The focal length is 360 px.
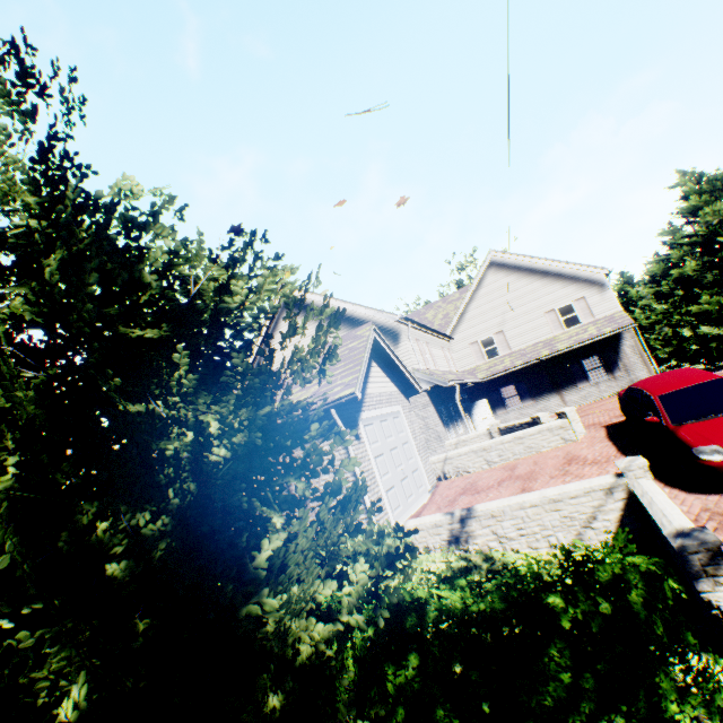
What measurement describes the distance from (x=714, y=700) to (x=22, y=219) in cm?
704

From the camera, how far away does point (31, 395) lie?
88.4 inches

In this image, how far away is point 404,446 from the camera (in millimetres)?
11961

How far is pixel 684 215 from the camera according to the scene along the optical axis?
22.1 metres

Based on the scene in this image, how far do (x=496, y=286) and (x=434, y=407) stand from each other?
39.9 ft

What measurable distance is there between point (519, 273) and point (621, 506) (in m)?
19.9

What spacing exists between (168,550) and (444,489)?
11033 millimetres

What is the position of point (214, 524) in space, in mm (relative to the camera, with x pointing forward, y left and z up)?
(2018, 823, -911)

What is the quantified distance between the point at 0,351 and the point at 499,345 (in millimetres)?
24644

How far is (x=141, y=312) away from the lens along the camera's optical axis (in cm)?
238

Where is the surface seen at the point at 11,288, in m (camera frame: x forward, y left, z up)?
(2.28, 2.20, 0.46)

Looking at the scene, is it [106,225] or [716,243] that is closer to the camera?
[106,225]

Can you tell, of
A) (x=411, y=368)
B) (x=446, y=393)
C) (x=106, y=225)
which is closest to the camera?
(x=106, y=225)

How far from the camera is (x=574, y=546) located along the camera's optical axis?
398 centimetres

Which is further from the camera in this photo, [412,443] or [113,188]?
[412,443]

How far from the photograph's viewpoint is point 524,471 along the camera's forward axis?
424 inches

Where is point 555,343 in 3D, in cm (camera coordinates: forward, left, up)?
(2205, -1182, 107)

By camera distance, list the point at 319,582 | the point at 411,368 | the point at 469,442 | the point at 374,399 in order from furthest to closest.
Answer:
the point at 411,368, the point at 469,442, the point at 374,399, the point at 319,582

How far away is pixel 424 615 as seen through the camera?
4316 mm

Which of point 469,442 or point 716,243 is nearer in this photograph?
point 469,442

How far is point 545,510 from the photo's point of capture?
7.12 metres

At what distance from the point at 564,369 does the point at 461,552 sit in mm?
18295

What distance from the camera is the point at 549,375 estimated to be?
22.8 m
